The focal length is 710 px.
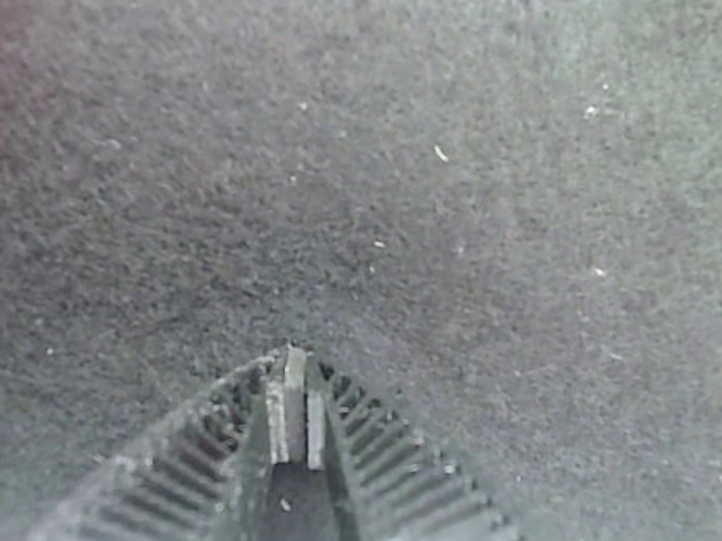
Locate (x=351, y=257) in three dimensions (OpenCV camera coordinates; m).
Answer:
(-0.002, -0.003, 0.139)

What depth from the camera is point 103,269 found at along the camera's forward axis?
134mm

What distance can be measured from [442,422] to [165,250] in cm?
6.3

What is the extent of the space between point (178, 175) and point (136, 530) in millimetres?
65

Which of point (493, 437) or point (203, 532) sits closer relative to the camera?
point (203, 532)

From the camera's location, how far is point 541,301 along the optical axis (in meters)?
0.142

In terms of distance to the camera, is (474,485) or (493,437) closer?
(474,485)

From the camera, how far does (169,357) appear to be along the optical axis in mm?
136

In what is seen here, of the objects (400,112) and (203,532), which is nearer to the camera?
(203,532)

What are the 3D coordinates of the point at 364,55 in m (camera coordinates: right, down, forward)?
(0.001, -0.040, 0.134)

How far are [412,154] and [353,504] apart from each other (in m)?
0.066

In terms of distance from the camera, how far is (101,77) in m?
0.130

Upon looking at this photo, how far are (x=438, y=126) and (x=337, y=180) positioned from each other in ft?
0.071

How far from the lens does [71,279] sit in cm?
13.3

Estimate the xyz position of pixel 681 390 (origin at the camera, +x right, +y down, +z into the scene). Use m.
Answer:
(0.063, 0.024, 0.145)

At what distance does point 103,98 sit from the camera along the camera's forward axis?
0.130 meters

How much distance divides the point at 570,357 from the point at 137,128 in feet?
0.310

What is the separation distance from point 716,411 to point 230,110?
0.363ft

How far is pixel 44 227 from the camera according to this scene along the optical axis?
0.132 metres

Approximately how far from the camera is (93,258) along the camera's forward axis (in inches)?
5.25

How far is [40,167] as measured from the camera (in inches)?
5.13
